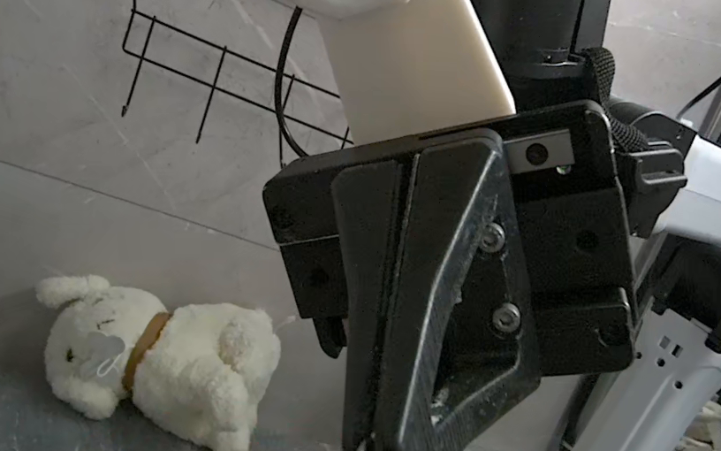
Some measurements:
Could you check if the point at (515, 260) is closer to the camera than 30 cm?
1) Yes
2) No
1)

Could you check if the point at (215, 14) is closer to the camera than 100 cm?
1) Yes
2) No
1)

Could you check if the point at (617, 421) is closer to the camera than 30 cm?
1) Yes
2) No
2)

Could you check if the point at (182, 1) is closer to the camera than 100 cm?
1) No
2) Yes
2)

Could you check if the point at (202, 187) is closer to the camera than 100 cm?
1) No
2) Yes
2)

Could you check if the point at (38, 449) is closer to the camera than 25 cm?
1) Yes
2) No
2)

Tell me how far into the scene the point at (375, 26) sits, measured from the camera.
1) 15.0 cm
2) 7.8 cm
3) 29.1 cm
1)

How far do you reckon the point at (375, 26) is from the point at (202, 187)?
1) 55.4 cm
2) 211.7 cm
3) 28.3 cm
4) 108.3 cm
1)

